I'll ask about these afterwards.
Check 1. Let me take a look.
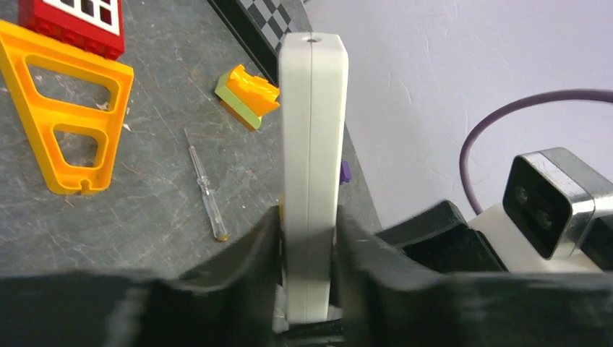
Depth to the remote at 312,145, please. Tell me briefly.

Maybe 9.8 cm.

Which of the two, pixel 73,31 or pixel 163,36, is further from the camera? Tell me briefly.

Pixel 163,36 is more distant.

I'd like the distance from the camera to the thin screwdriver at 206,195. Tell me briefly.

It's about 34.4 cm away.

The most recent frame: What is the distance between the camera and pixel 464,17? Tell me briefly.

The depth is 68.3 cm.

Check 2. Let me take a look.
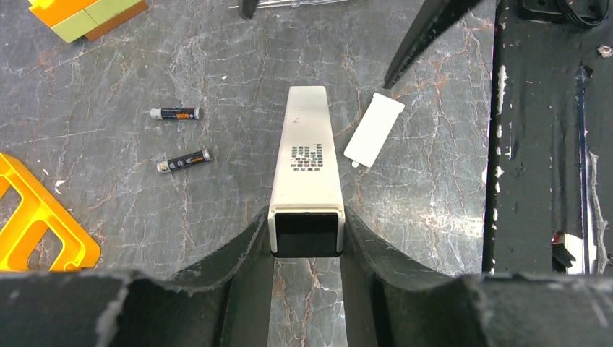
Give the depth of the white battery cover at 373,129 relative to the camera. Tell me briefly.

The camera is 24.5 cm from the white battery cover at 373,129.

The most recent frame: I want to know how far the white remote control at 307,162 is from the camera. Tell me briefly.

I'd say 14.6 cm.

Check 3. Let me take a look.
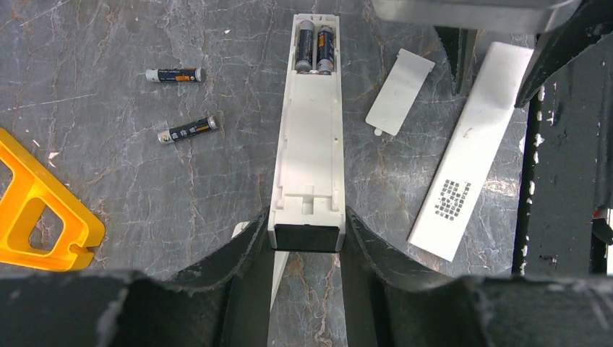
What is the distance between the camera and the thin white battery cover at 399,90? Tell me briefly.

About 21.7 cm.

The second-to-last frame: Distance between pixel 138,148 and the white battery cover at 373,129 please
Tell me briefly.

It's about 19.3 cm.

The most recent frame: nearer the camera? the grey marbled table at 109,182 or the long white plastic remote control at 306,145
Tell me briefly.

The long white plastic remote control is the nearer one.

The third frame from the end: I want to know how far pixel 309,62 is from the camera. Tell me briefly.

The camera is 8.7 cm from pixel 309,62.

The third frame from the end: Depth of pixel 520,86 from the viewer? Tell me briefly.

I'd estimate 65.3 cm.

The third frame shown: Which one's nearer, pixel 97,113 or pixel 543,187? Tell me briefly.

It looks like pixel 543,187 is nearer.

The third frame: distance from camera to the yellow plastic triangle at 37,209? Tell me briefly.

It's 21.9 cm away.

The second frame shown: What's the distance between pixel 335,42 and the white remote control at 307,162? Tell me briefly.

My estimate is 17.4 cm.

